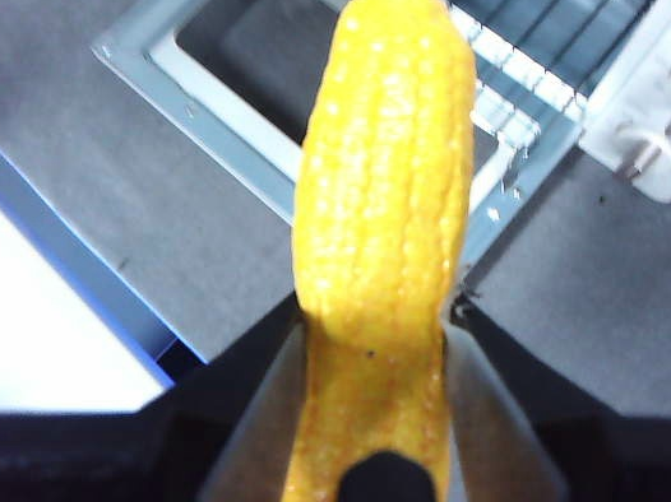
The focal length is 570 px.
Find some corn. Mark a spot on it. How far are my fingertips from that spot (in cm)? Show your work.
Where the fingertips would meet: pixel (377, 305), depth ~ 13.4 cm
Corn: pixel (385, 173), depth ~ 11.0 cm
Forward = object depth - fingertip depth = 11.0 - 13.4 = -2.4 cm
Right of the fingertips ~ 0.2 cm
Down from the fingertips ~ -3.0 cm
Straight-line distance = sqrt(forward**2 + right**2 + down**2) = sqrt((-2.4)**2 + 0.2**2 + (-3.0)**2) = 3.8 cm
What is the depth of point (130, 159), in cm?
41.9
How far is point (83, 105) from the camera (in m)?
0.432
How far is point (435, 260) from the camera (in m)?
0.113
